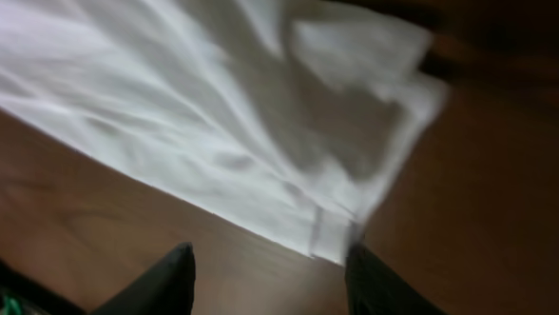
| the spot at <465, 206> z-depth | 15.8 centimetres |
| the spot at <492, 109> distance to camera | 13.4 centimetres |
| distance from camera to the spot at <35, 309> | 39.5 centimetres |
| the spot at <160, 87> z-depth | 18.6 centimetres |
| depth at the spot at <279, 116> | 16.3 centimetres |
